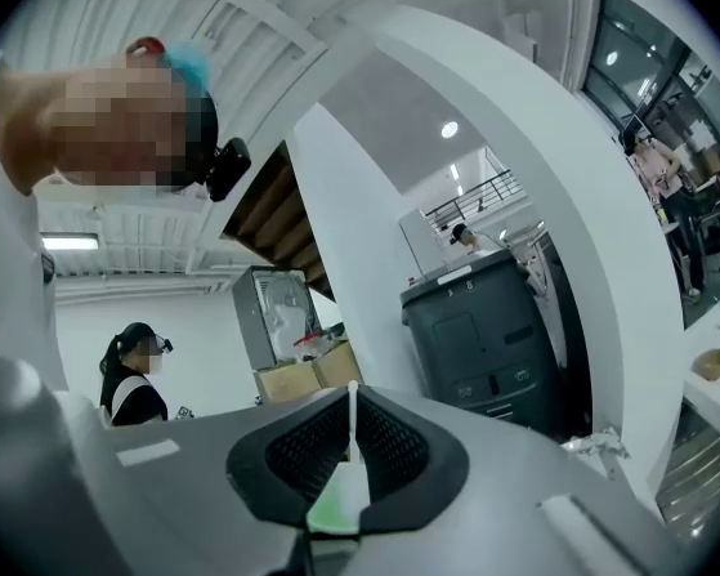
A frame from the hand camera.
Give the depth of the surface at <441, 177> relative to the camera.
It's 5.05 m away.
When you look at this photo, can you tell me which of the two, the surface at <353, 313> or the surface at <406, 352>, is positioned farther away from the camera that took it?
The surface at <406, 352> is the more distant one.
I'd like the distance from the camera to the surface at <312, 349>.
About 1.16 m.
Estimate the distance that separates the surface at <353, 313> and the surface at <441, 177>.
They're about 5.88 m apart.
From where this photo was taken, how far away is the surface at <433, 245>?
Depth: 1.84 m.
Identify the one closer to the camera: the surface at <217, 360> or the surface at <298, 335>.
That would be the surface at <298, 335>.
Please give distance of the surface at <298, 335> from the surface at <433, 245>.
I get 1.51 m.
